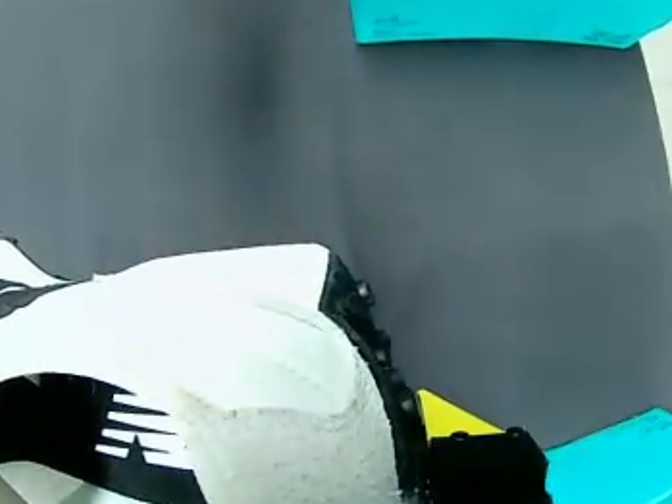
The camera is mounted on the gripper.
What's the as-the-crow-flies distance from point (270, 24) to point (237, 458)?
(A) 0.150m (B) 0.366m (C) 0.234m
(B)
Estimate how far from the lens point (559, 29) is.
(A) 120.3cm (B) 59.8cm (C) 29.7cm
(C)
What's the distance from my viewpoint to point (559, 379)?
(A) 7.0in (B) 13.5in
(B)
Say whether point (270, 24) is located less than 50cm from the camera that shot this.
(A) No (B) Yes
(B)
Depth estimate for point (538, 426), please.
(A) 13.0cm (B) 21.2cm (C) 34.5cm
(C)
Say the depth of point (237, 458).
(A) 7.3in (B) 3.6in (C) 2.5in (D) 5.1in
(C)
